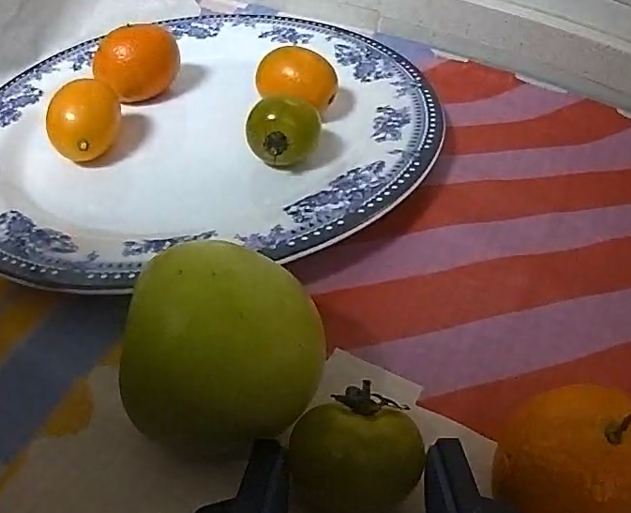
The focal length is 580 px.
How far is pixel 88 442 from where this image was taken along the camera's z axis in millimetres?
137

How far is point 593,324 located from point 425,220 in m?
0.068

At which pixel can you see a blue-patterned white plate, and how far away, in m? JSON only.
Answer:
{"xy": [405, 134], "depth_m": 0.221}

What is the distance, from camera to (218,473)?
132mm

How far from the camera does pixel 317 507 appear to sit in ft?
0.396

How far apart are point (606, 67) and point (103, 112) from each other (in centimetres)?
22.5

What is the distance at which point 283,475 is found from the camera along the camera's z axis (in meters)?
0.109

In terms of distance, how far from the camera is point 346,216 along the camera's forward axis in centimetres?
18.0

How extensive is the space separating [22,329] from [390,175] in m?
0.132

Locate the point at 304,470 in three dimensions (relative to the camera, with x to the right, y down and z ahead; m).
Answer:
(-0.003, 0.045, 0.116)

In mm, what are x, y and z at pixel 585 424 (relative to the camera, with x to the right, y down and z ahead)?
(54, 33, 104)

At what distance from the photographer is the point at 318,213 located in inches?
7.26

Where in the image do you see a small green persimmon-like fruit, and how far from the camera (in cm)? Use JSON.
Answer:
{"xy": [355, 458], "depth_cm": 11.1}

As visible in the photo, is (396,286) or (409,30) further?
(409,30)

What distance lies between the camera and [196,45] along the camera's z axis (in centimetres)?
29.9

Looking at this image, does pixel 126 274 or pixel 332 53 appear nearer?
pixel 126 274

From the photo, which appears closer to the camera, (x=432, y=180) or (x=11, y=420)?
(x=11, y=420)

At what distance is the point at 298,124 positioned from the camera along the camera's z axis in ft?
0.677

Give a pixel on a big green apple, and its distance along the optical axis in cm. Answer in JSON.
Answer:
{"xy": [222, 350], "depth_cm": 11.2}

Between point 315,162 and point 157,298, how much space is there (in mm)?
115
